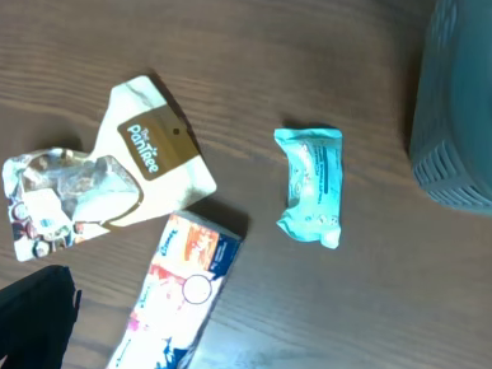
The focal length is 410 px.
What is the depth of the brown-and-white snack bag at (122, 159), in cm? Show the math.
Physical size ≈ 21.3 cm
Opposite edges: (9, 215), (186, 129)
Size in the image = √((186 − 9)² + (215 − 129)²) = 197 px
Distance from the camera = focal length × physical size / size in the image = 410 × 21.3 / 197 = 44.3 cm
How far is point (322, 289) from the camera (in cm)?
43.8
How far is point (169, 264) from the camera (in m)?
0.39
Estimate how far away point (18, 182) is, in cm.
44.2
